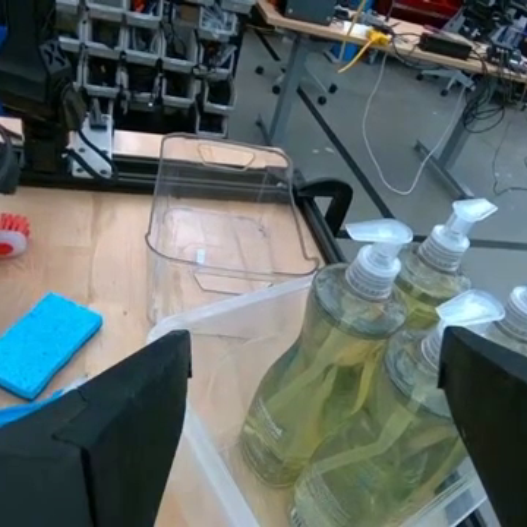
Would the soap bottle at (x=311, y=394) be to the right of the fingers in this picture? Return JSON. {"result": true}
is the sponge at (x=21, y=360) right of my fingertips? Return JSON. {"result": false}
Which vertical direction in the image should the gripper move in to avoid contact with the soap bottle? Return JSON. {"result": "up"}
